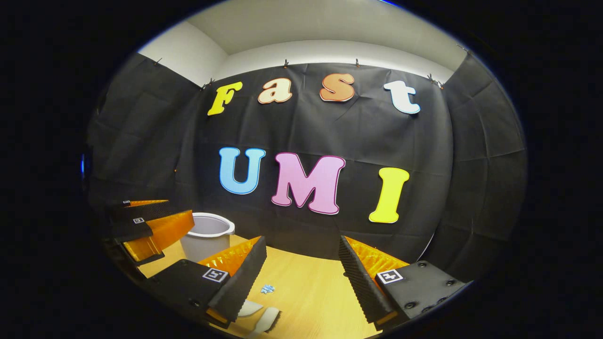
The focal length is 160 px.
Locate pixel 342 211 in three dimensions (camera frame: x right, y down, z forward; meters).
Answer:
(0.173, 0.187, 0.614)

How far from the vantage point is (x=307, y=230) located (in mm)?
645

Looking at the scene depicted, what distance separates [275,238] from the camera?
2.232 ft

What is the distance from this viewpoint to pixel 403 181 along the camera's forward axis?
55.0 cm

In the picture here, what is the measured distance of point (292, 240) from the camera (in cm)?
66.2

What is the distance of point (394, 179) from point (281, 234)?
597mm

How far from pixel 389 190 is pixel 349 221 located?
23.1cm

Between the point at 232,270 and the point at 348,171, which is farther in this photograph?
the point at 348,171

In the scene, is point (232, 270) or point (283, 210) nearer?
point (232, 270)

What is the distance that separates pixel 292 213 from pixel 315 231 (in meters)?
0.142

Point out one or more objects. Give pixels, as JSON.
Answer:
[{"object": "table", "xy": [311, 292]}, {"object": "blue scrap", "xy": [267, 288]}, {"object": "white garbage bin", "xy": [207, 235]}]

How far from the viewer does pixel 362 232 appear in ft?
1.941

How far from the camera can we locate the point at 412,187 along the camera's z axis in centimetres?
53.6

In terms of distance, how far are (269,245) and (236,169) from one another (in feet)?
1.572

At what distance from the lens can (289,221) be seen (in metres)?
0.664

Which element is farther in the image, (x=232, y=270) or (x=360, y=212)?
(x=360, y=212)

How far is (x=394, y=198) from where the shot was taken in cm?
56.2

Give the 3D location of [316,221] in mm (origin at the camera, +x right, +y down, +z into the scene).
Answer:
(64, 240, 636)
